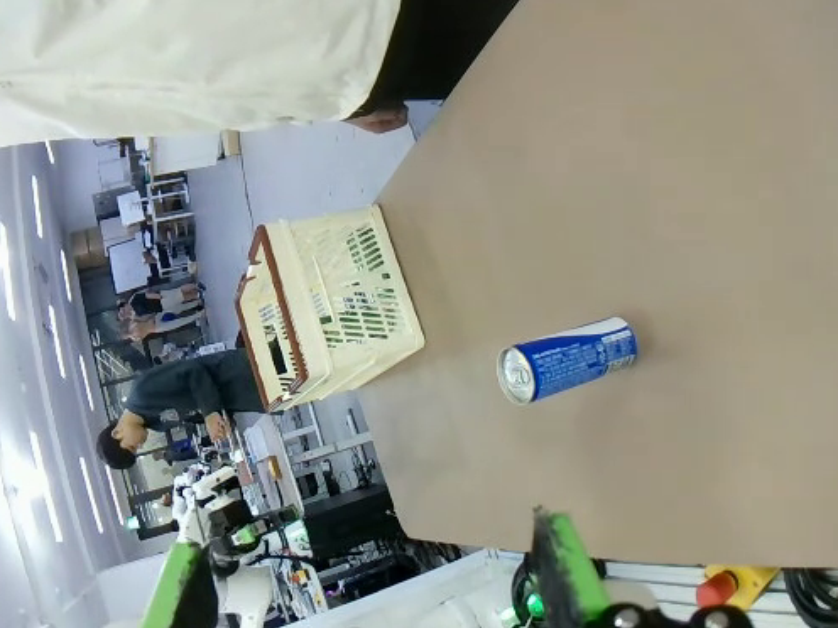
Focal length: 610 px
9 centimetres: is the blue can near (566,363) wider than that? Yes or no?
no
